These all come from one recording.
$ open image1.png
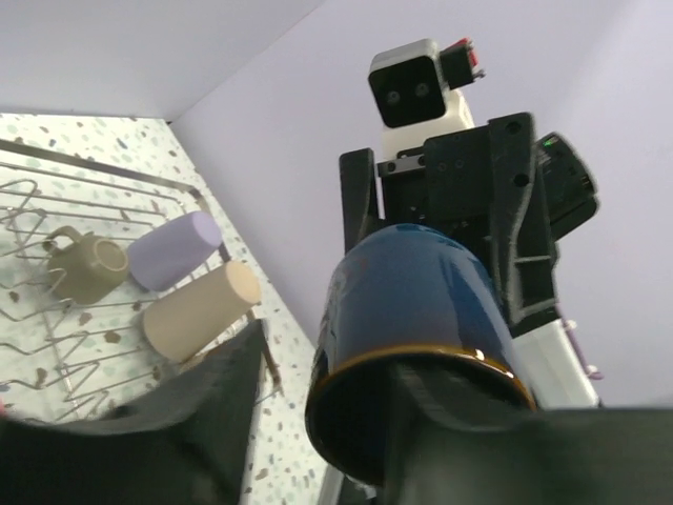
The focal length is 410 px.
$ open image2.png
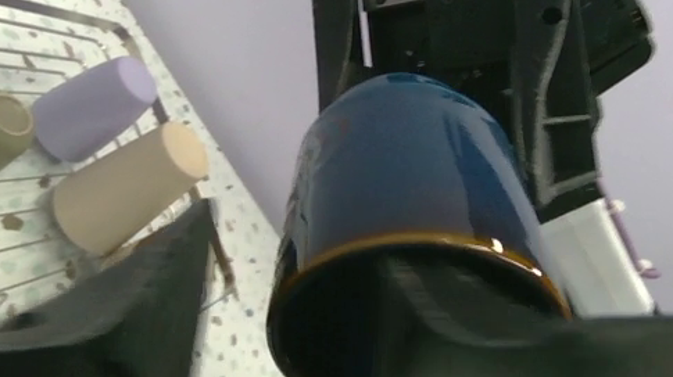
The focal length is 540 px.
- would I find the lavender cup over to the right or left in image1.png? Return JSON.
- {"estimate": "left"}
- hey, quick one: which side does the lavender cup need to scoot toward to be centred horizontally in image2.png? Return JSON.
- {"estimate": "right"}
